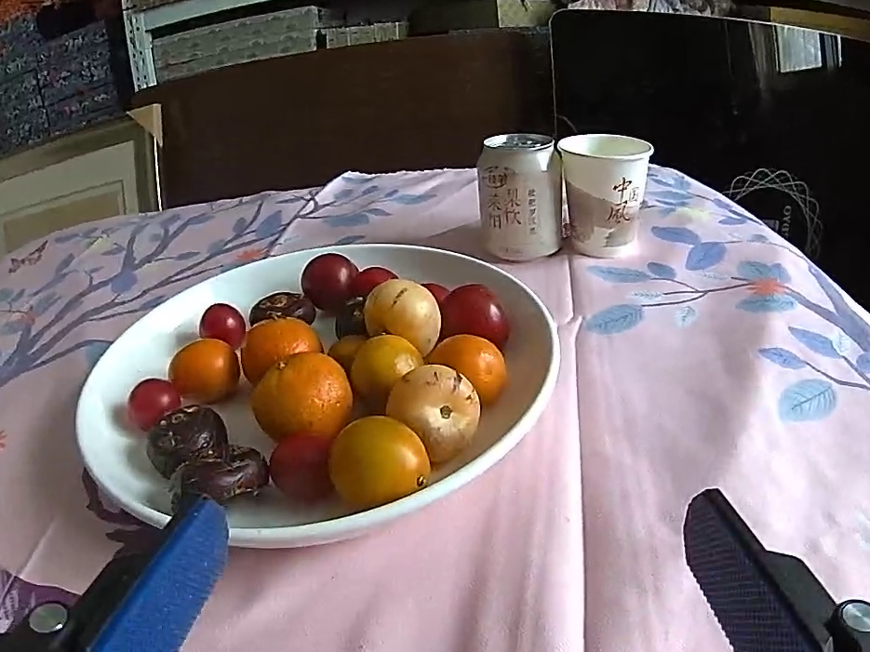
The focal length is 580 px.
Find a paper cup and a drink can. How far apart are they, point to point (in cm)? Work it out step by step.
Paper cup: at (601, 166), depth ≈ 38.9 cm
Drink can: at (518, 166), depth ≈ 40.3 cm
Offset in the image plane ≈ 5.8 cm
Depth offset = 40.3 - 38.9 = 1.4 cm
Straight-line distance = √(offset in the image plane² + depth offset²) = √(5.8² + 1.4²) = 6.0 cm
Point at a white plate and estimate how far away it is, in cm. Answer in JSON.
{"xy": [110, 464], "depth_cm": 22.6}
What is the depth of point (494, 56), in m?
1.088
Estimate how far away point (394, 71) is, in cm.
110.1
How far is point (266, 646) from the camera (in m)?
0.181
